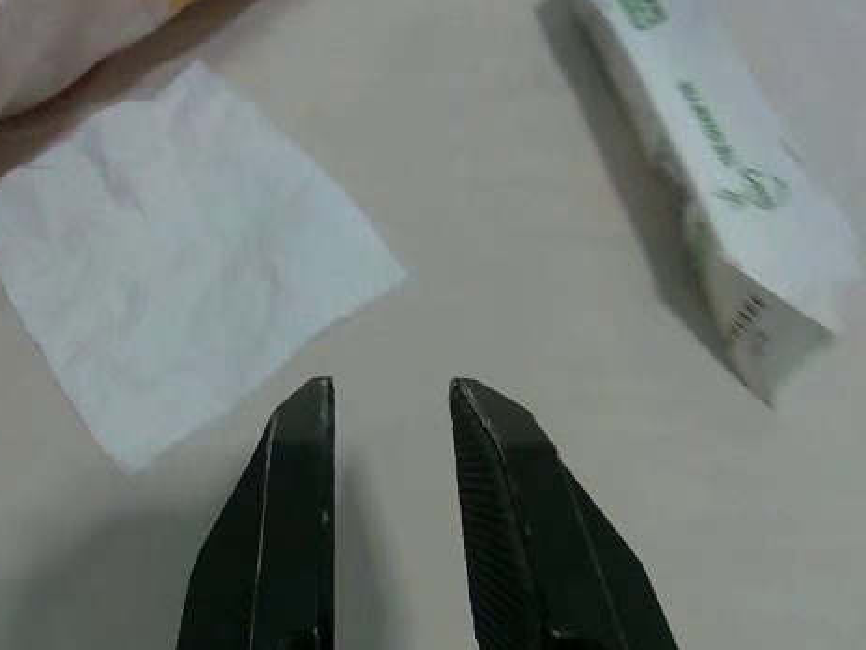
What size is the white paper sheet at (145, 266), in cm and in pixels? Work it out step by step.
True size ≈ 9.9 cm
Edge pixels: (36, 341), (305, 157)
Apparent size = sqrt((305 - 36)^2 + (341 - 157)^2) = 326 px
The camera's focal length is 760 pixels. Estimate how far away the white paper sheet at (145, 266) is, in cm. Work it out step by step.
Distance = focal length * true size / apparent size = 760 * 9.9 / 326 = 23.1 cm
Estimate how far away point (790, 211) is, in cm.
20.0
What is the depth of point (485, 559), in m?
0.088
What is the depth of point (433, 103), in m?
0.257
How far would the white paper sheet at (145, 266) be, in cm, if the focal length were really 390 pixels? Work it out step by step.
Distance = focal length * true size / apparent size = 390 * 9.9 / 326 = 11.8 cm
